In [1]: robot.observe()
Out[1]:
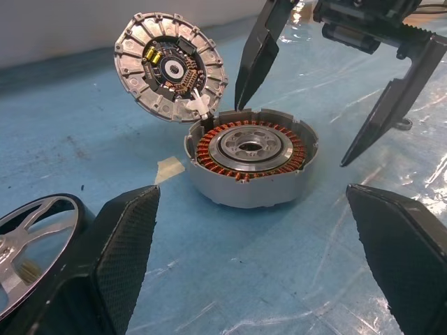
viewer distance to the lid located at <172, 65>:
214 millimetres.
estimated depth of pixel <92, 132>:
284 millimetres.
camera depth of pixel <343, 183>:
203 millimetres.
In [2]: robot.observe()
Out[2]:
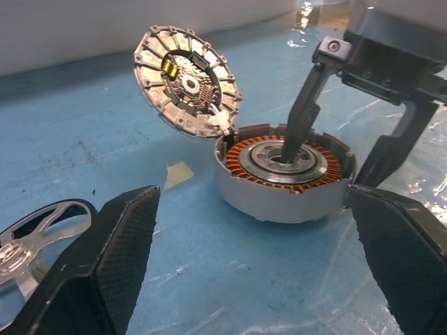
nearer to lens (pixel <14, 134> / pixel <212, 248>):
Pixel <212, 248>.
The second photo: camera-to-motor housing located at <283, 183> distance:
170 millimetres.
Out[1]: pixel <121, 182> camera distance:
216 millimetres.
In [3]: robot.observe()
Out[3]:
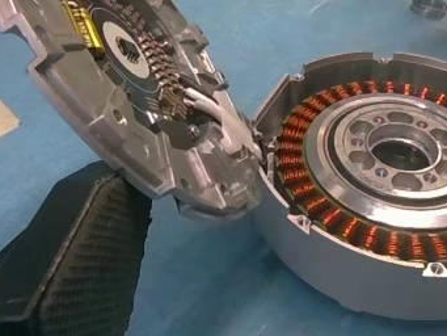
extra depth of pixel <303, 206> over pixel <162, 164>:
45 millimetres.
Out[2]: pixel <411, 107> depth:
145 millimetres.
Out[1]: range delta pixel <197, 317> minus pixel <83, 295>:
71 millimetres.
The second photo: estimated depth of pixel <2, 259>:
142 millimetres.
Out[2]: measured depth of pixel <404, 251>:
70 millimetres.
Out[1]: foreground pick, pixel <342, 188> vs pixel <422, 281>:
Pixel <422, 281>.
